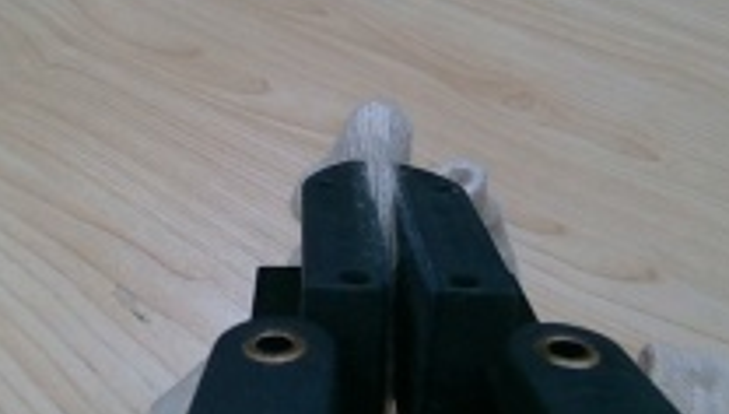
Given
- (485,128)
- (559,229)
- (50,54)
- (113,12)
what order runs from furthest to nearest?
(113,12) → (50,54) → (485,128) → (559,229)

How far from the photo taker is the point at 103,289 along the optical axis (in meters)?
0.241

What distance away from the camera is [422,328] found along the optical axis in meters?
0.080

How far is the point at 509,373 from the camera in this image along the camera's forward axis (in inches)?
2.82

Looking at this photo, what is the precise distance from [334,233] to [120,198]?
19.9 centimetres

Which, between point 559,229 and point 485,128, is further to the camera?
point 485,128

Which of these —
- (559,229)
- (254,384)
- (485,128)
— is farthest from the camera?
(485,128)

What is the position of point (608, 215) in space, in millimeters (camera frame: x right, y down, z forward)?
(85, 3, 275)

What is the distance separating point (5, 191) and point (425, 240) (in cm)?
22.9

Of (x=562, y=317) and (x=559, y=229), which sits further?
(x=559, y=229)

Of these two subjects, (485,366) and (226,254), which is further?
(226,254)

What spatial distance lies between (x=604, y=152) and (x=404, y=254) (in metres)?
0.226

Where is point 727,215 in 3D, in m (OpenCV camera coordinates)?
(0.128, 0.003, 0.278)

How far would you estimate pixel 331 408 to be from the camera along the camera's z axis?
64 millimetres

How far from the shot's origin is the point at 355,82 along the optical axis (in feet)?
1.069

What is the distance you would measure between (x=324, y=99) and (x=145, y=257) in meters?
0.105

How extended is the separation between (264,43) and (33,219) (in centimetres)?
13.4

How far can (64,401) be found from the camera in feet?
0.696

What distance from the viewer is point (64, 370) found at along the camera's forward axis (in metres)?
0.219

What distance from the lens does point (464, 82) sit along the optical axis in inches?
12.94

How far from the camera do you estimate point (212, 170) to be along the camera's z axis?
283 millimetres

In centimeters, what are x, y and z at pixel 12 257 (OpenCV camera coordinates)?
(-11.9, 1.7, 24.9)

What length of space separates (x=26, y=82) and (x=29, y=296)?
121 millimetres
